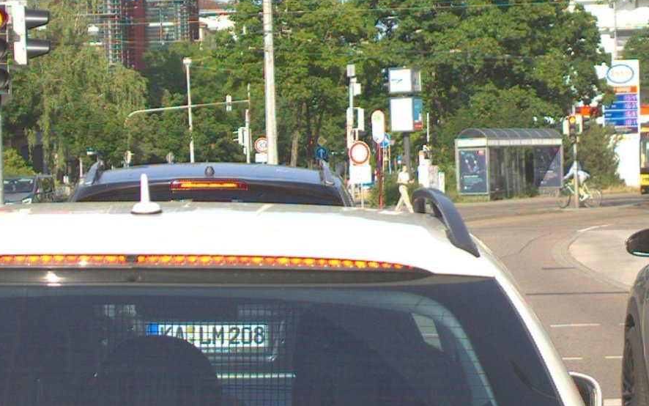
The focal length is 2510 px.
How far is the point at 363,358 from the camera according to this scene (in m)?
3.64

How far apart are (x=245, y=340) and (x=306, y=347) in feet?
0.37

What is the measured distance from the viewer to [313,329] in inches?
144

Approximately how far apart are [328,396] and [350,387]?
42 mm

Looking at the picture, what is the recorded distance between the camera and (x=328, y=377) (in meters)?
3.59

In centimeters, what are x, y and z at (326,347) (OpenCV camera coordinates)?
(0, 21, 364)

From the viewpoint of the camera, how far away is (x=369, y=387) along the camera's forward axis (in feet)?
11.7

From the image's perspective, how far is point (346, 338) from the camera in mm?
3659

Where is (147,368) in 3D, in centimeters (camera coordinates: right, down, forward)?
(-25, 23, 355)

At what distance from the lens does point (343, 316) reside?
366 centimetres

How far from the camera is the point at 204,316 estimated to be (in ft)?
11.9

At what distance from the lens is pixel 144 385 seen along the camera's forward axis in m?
3.51

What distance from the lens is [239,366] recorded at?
3483mm

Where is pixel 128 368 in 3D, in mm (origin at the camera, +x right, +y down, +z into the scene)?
(-274, 230, 3511)
